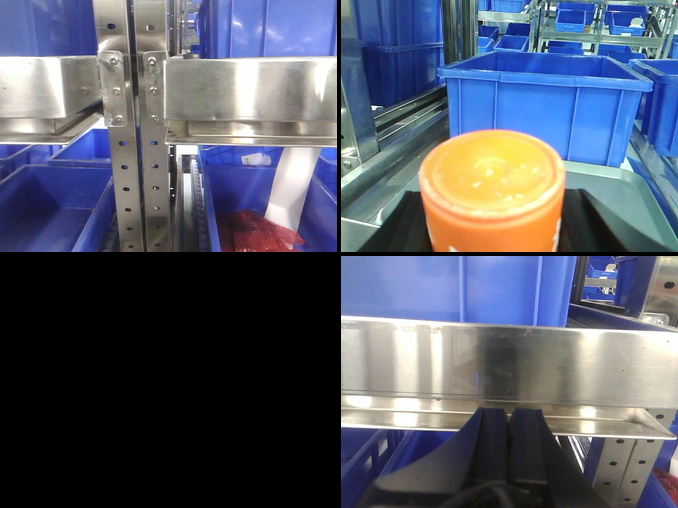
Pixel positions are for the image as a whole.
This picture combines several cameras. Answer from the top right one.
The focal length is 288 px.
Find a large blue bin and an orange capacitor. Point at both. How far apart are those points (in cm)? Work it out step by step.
Large blue bin: at (544, 99), depth ≈ 49.4 cm
Orange capacitor: at (492, 193), depth ≈ 8.2 cm
Difference across the image ≈ 11.4 cm
Depth difference = 49.4 − 8.2 = 41.2 cm
Total distance = √(difference across the image² + depth difference²) = √(11.4² + 41.2²) = 42.7 cm
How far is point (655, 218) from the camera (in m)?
0.40
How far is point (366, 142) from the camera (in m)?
0.47
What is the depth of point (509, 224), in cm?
7.7
